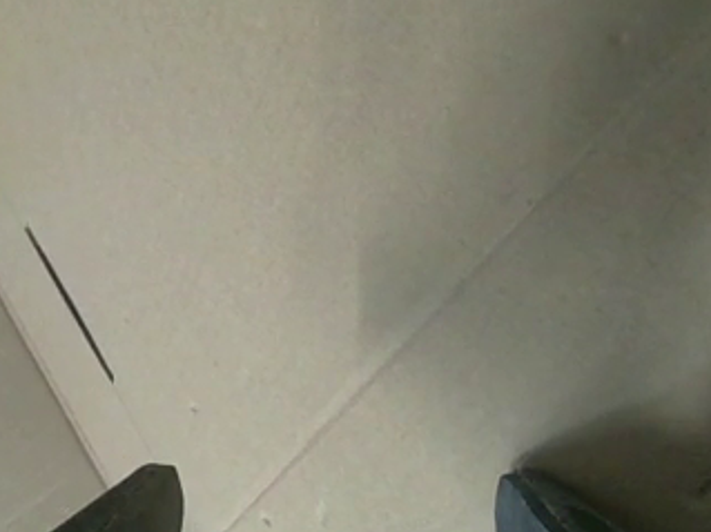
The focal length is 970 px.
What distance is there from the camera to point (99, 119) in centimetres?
23.3

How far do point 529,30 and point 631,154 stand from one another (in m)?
0.020

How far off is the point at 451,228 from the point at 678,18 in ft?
0.156

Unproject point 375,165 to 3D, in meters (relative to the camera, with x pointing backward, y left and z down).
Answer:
(-0.149, -0.003, -0.015)

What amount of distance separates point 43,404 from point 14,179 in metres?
0.101

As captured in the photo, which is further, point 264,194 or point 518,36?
point 264,194

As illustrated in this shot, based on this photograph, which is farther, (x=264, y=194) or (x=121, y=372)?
(x=121, y=372)

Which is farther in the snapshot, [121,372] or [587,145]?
[121,372]

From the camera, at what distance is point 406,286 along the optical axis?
6.02 inches

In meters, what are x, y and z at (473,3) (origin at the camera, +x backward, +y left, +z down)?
(-0.122, -0.014, -0.032)

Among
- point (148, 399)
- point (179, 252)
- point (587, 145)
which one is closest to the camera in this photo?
point (587, 145)

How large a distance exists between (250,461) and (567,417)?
0.374 feet

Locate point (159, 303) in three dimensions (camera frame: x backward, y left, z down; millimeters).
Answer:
(-244, 50, 10)

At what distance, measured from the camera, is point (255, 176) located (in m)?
0.181

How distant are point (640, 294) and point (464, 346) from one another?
0.036 meters

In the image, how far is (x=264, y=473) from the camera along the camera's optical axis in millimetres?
224

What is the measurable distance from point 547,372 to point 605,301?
0.017 metres

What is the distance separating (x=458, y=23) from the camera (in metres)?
0.125

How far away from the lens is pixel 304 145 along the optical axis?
16.4 centimetres

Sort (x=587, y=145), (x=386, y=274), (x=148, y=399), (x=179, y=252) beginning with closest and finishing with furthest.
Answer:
(x=587, y=145) < (x=386, y=274) < (x=179, y=252) < (x=148, y=399)

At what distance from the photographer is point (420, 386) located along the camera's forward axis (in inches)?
6.27

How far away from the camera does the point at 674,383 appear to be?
115 mm

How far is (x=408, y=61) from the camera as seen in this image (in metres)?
0.135
